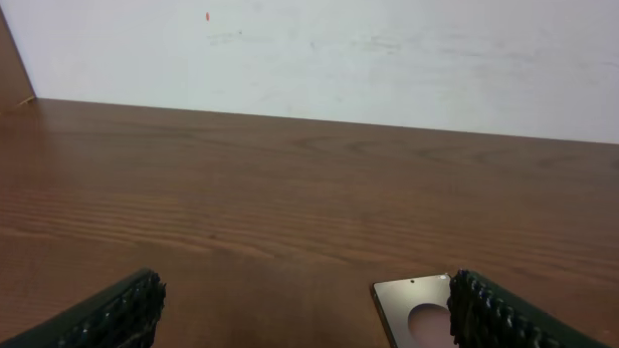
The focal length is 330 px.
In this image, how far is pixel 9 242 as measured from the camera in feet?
1.038

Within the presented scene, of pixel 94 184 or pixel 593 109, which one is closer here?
pixel 94 184

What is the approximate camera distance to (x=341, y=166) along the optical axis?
0.476 m

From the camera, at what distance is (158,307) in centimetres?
9.5

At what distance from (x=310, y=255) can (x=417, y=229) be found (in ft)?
0.429

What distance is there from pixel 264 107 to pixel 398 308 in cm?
44.5

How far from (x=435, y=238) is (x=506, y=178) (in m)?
0.205

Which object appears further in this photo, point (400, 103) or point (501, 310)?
point (400, 103)

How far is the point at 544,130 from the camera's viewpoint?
608 millimetres

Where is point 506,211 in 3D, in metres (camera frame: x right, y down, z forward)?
(0.248, 0.047, 0.409)

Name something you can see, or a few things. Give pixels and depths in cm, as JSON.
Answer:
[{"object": "pale wall", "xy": [337, 51], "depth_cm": 55.2}]

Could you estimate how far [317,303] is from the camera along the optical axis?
280mm

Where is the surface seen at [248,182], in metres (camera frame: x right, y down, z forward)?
(-0.080, 0.011, 0.429)

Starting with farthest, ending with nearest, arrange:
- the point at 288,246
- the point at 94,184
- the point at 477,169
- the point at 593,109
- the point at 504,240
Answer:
1. the point at 593,109
2. the point at 477,169
3. the point at 94,184
4. the point at 504,240
5. the point at 288,246

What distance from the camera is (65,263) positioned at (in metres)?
0.299

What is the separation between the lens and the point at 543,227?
0.386 metres

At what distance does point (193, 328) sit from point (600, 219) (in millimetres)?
485

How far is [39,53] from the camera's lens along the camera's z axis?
583 millimetres
